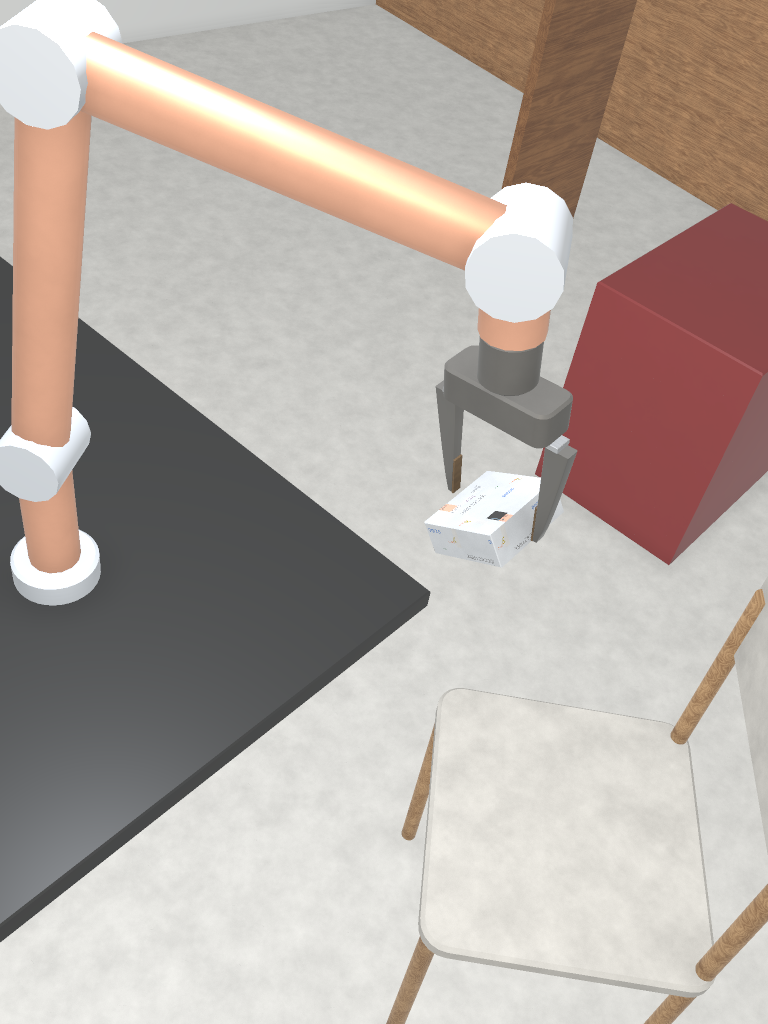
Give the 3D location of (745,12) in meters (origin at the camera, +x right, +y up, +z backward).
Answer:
(1.276, 1.763, -3.658)

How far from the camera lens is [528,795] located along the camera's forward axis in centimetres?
158.8

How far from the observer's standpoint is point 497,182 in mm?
3959

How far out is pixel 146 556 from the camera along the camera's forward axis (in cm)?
121.4

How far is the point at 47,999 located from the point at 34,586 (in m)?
0.96

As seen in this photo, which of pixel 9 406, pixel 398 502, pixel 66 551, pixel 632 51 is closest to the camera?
pixel 66 551

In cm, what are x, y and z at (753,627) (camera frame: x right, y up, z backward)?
(52.3, -16.3, -146.7)

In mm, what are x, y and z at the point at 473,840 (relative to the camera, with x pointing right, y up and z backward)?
(132, -483, -1523)

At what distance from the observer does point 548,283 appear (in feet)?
2.44

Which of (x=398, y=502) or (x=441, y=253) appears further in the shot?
(x=398, y=502)

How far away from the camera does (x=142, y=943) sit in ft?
5.92

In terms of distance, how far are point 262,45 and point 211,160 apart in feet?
13.88

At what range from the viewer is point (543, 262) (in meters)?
0.73

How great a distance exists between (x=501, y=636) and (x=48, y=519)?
1.49m

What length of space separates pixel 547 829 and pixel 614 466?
4.087 feet

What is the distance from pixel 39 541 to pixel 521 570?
161.8cm

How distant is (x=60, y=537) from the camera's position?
110.0cm

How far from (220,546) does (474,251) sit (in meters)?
0.61

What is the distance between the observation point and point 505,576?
253.0 cm

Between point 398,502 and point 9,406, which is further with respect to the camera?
point 398,502

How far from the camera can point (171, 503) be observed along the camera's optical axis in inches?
50.36

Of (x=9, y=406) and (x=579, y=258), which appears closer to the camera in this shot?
(x=9, y=406)

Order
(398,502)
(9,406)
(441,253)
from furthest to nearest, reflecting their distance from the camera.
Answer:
1. (398,502)
2. (9,406)
3. (441,253)
